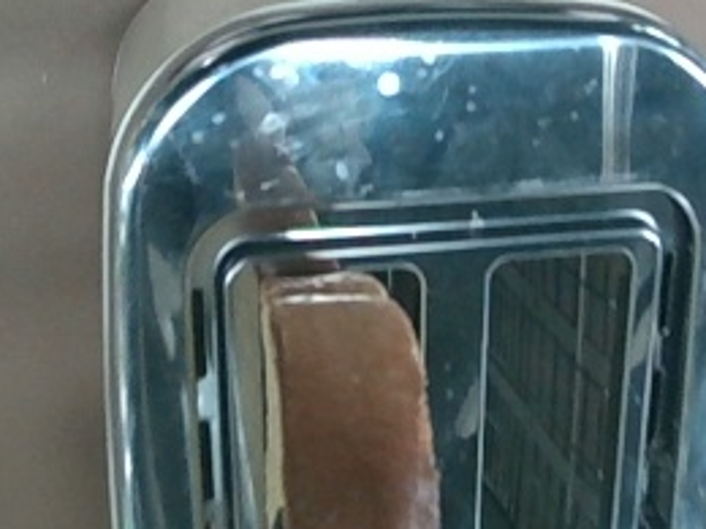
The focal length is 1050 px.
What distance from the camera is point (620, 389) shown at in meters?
0.27

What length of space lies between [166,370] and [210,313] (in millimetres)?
16

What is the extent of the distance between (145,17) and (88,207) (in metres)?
0.08

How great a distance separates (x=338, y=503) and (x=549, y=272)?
174 millimetres

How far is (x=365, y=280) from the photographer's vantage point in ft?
0.52

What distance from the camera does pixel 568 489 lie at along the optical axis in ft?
1.00

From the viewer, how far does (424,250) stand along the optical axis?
237 millimetres

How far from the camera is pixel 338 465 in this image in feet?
0.42

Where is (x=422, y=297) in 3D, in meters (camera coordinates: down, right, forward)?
(0.007, 0.016, 0.243)

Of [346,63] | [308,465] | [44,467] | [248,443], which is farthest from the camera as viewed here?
[44,467]

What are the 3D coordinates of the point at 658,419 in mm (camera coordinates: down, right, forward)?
(40, 79, 268)

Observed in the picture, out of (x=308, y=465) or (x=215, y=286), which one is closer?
(x=308, y=465)

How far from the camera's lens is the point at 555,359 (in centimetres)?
29.9

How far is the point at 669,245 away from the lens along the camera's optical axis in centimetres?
24.9

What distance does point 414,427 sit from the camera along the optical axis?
131mm

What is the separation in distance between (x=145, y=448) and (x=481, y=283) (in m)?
0.08

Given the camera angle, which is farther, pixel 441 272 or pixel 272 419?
pixel 441 272

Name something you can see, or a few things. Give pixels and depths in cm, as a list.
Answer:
- toaster (653, 354): 26.1 cm
- bread (351, 424): 13.0 cm
